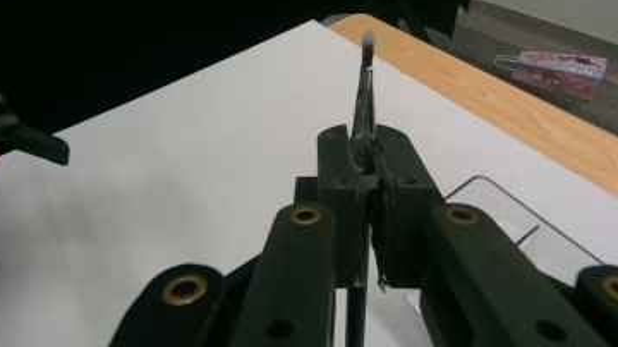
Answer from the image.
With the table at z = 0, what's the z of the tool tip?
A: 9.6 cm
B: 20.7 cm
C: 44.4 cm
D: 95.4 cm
B: 20.7 cm
